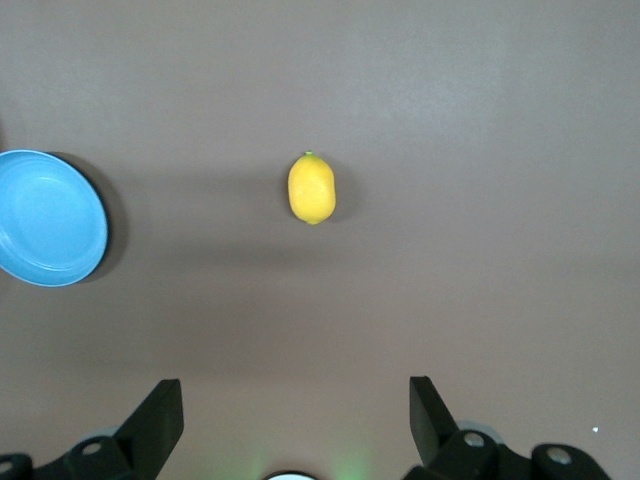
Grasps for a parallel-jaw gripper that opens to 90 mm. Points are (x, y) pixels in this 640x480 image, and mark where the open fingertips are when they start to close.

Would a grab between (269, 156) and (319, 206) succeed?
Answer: No

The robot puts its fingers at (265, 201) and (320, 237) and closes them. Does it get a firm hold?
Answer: No

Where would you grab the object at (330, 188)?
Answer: [[282, 187], [343, 187]]

